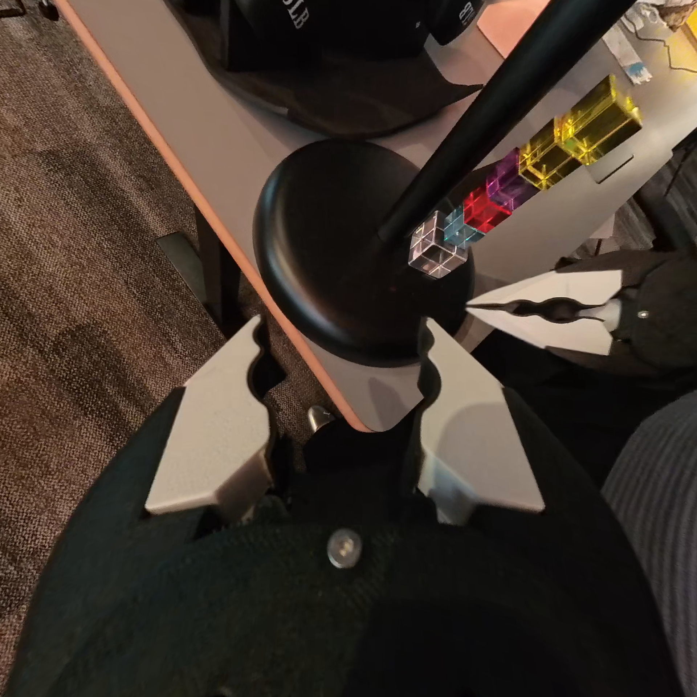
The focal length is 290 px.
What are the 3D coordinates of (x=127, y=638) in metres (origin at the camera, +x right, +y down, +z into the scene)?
(-0.031, 0.040, 0.041)

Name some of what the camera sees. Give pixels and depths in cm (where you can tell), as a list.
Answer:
- blue cube [458, 228]: 23.9 cm
- black pole [471, 113]: 17.0 cm
- clear cube [433, 249]
- purple cube [507, 181]: 19.7 cm
- red cube [484, 209]: 21.7 cm
- grey table [166, 113]: 26.3 cm

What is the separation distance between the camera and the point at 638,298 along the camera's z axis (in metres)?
0.206

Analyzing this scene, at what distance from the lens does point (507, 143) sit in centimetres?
48.0

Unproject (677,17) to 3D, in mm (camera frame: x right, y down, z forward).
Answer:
(1389, -1397, 1233)

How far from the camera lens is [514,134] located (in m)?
0.498

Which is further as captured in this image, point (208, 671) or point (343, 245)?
point (343, 245)

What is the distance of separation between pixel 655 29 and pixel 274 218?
1.925 metres

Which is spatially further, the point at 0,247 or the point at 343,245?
the point at 0,247

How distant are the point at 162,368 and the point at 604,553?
0.947 meters

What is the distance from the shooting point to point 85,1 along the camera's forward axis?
25.9cm

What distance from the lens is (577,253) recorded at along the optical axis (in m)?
1.865

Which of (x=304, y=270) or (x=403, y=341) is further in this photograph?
(x=403, y=341)

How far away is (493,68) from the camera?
0.527 metres

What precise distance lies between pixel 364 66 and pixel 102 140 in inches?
38.75

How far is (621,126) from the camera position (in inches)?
6.08

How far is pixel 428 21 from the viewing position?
350mm

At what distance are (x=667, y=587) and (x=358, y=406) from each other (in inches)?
8.31
